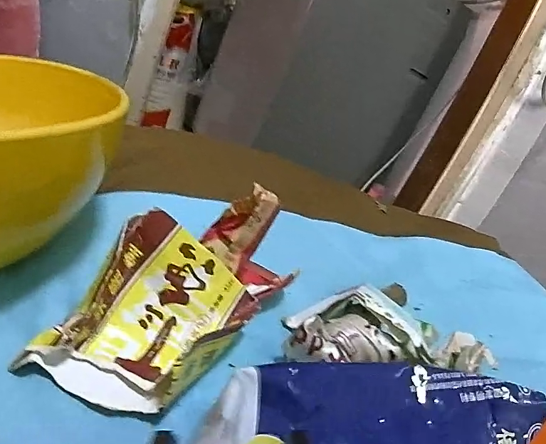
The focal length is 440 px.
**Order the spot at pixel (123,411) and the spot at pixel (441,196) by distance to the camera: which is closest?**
The spot at pixel (123,411)

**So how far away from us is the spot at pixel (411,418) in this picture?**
12.9 centimeters

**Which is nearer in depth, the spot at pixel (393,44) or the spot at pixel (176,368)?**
The spot at pixel (176,368)

